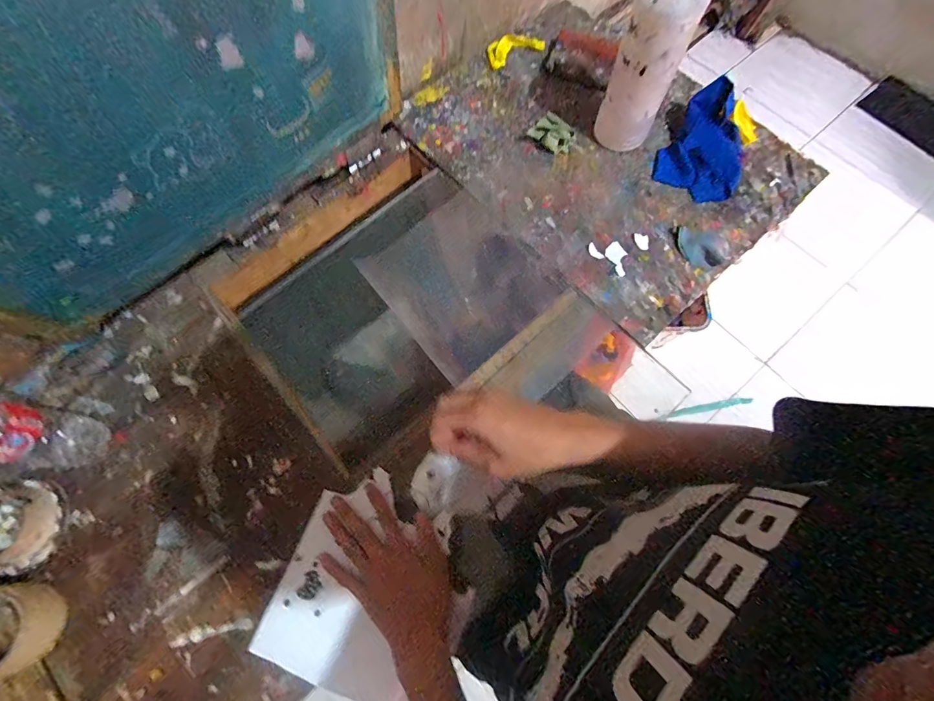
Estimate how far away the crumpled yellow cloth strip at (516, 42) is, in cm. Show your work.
Opposite edges: (489, 65), (545, 41)
Real span ≈ 10.7 cm
Span in pixels = √((545 - 489)² + (65 - 41)²) = 61 px
Focal length ≈ 410 px
Depth = focal length · real span / span in pixels = 410 · 10.7 / 61 = 71.9 cm
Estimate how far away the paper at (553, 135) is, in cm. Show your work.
Opposite edges: (534, 123), (571, 149)
Real span ≈ 7.1 cm
Span in pixels = √((571 - 534)² + (149 - 123)²) = 45 px
Depth = focal length · real span / span in pixels = 410 · 7.1 / 45 = 64.7 cm
